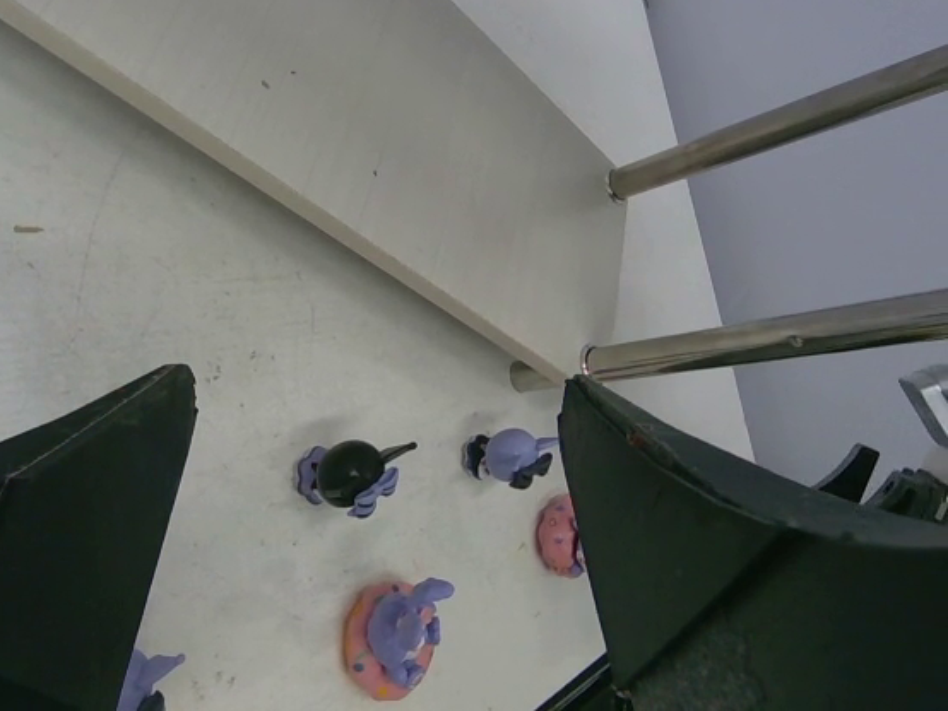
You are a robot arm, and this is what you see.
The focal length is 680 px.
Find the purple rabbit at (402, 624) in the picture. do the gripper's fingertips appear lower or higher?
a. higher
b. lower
a
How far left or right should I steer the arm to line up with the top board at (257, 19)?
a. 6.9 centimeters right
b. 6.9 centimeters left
b
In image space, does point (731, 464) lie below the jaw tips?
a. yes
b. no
a
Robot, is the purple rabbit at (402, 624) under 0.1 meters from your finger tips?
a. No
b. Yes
a
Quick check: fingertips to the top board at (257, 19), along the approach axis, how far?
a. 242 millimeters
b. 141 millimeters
a
